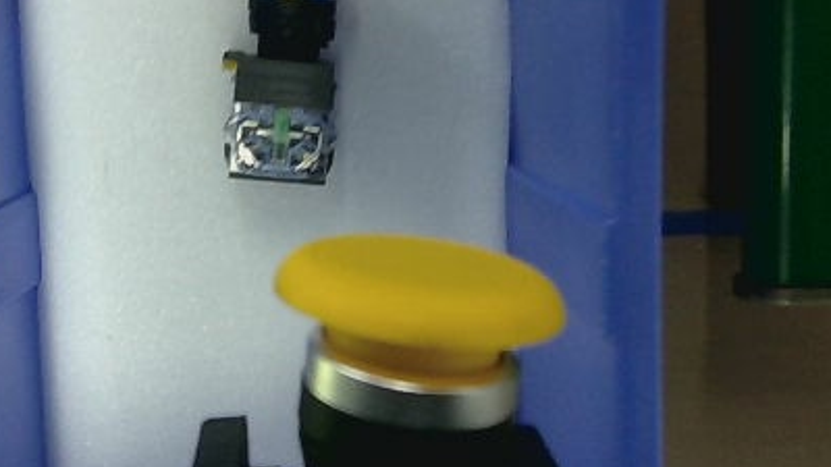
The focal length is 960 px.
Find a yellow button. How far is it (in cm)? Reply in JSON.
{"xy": [424, 304], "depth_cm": 14.4}
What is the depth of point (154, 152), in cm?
34.6
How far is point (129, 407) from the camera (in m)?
0.352
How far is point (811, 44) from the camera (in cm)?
30.4
